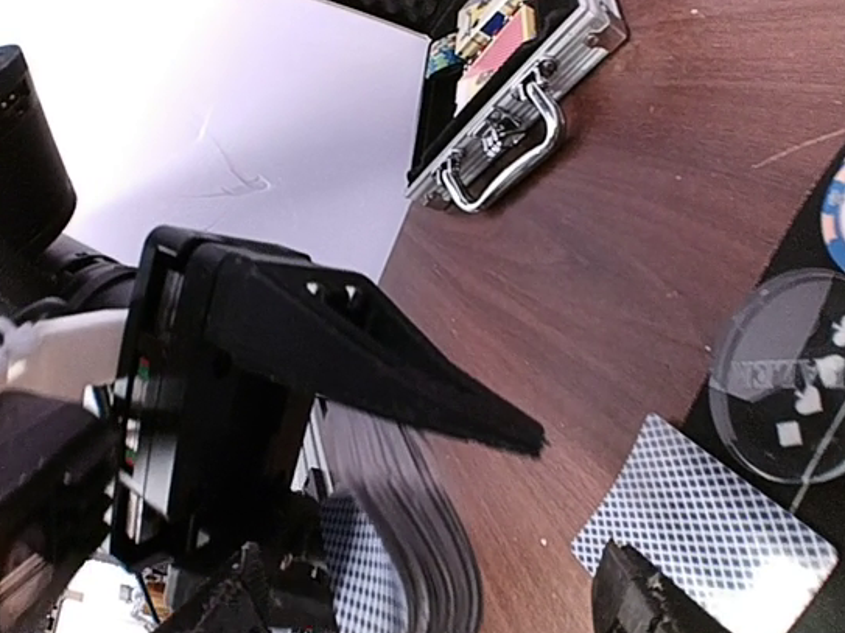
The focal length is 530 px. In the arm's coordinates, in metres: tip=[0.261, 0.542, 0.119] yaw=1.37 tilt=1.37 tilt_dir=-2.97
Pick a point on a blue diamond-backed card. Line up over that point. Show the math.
Blue diamond-backed card: pixel (741, 557)
Spot straight below the gripper: (435, 580)
Gap right in the image ≈ 0.011 m
Gap up in the image ≈ 0.003 m
Image right, in the arm's axes = (cos(yaw), sin(yaw)) = (cos(1.37), sin(1.37)) = (0.199, 0.980)
Image up, in the arm's axes = (-sin(yaw), cos(yaw)) = (-0.980, 0.199)
Move = gap right × image right + gap up × image up = 0.011 × (0.199, 0.980) + 0.003 × (-0.980, 0.199) = (-0.001, 0.011) m
Goal = tip + move = (0.261, 0.542) + (-0.001, 0.011) = (0.260, 0.553) m
Length of the move = √((-0.001)² + 0.011²) = 0.011 m
Lined up before the move (within 0.02 m)? 0.011 < 0.02, so yes
